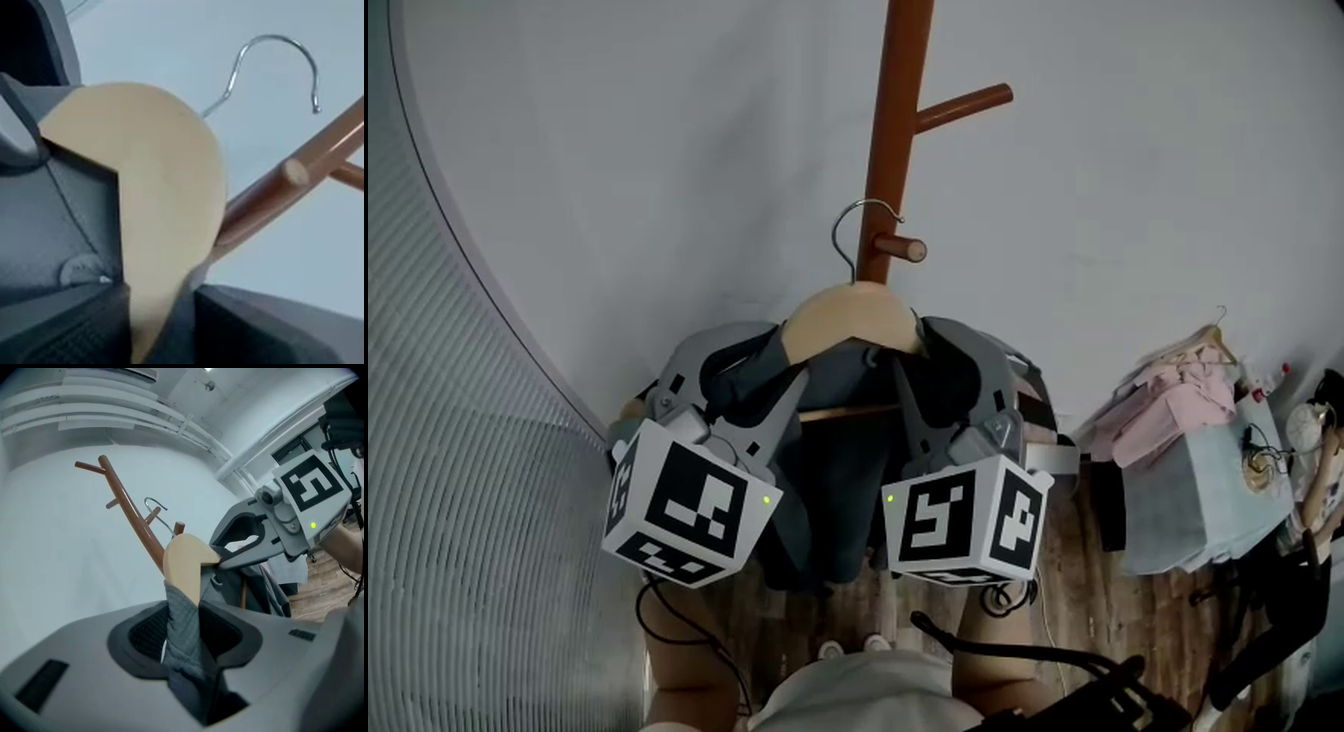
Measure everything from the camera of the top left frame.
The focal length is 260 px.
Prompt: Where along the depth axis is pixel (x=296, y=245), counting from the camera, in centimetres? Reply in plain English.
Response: Pixel (x=296, y=245) appears at a camera distance of 49 centimetres.

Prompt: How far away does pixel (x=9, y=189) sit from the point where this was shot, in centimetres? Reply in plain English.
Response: In this image, the depth of pixel (x=9, y=189) is roughly 11 centimetres.

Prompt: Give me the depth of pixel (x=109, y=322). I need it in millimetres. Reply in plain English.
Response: From the viewpoint of this photo, pixel (x=109, y=322) is 91 millimetres away.

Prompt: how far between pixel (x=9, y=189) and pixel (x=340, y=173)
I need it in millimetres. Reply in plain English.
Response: The distance separating pixel (x=9, y=189) and pixel (x=340, y=173) is roughly 208 millimetres.

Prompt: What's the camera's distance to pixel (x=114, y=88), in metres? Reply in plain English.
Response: From the viewpoint of this photo, pixel (x=114, y=88) is 0.12 metres away.

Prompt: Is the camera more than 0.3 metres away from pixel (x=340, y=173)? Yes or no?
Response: no

